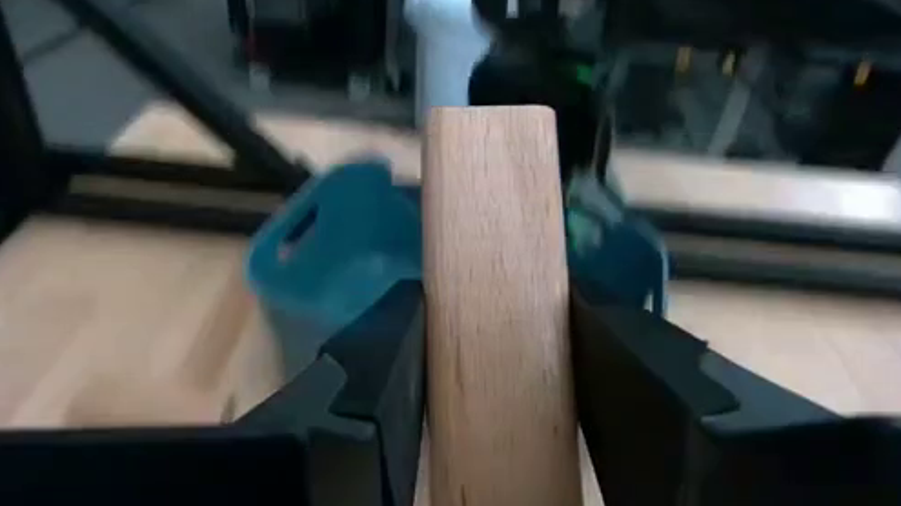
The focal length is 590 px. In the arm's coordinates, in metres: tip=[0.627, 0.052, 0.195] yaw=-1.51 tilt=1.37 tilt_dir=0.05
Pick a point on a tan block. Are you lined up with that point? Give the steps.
Tan block: pixel (496, 310)
Spot straight below the gripper: (489, 301)
Error right in the image ≈ -0.001 m
Error up in the image ≈ -0.013 m
Image right, in the arm's axes = (cos(yaw), sin(yaw)) = (cos(-1.51), sin(-1.51)) = (0.061, -0.998)
Image up, in the arm's axes = (-sin(yaw), cos(yaw)) = (0.998, 0.061)
Move = error right × image right + error up × image up = -0.001 × (0.061, -0.998) + (-0.013) × (0.998, 0.061) = (-0.013, 0.000) m
New position = tip + move = (0.627, 0.052) + (-0.013, 0.000) = (0.614, 0.052) m
Length of the move = √((-0.013)² + 0.000²) = 0.013 m
Lined up (within 0.02 m)? 0.013 < 0.02, so yes
